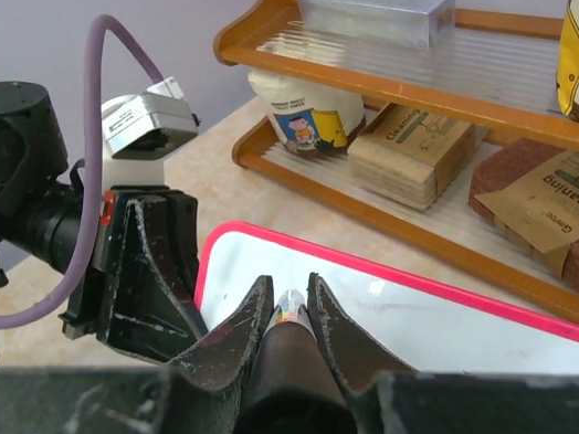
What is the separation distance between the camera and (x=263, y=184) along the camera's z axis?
580 millimetres

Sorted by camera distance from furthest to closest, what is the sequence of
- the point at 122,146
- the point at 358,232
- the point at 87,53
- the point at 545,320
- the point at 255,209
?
the point at 255,209 > the point at 358,232 > the point at 122,146 > the point at 87,53 > the point at 545,320

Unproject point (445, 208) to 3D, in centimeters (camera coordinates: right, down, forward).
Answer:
(16.8, -0.9, 45.8)

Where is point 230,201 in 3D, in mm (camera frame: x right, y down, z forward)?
(-78, -20, 578)

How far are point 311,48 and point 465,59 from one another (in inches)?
6.76

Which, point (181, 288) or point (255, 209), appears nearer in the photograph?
point (181, 288)

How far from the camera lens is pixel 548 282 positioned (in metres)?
0.369

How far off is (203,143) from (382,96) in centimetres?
37.5

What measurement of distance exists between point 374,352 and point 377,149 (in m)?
0.396

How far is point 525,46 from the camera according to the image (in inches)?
14.52

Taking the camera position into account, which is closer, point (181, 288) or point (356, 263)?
point (356, 263)

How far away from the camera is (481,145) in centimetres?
48.3

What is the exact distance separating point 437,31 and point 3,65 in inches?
20.35

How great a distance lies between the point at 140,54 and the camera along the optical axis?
0.878ft

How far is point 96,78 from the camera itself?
0.197 m

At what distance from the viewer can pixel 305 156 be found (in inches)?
22.26

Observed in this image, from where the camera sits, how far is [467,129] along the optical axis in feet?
1.445
